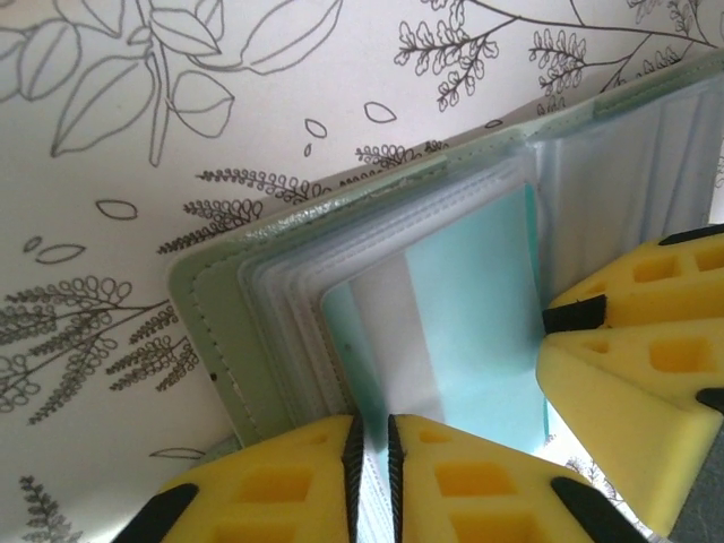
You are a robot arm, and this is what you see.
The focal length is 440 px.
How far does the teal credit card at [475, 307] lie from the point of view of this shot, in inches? 3.9 inches
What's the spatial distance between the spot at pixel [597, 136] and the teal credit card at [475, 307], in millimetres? 51 millimetres
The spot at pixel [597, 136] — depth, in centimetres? 10.4 centimetres
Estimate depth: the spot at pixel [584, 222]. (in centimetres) 11.3 centimetres
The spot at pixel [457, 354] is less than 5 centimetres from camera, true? nope
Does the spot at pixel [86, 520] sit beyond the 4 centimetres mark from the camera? yep
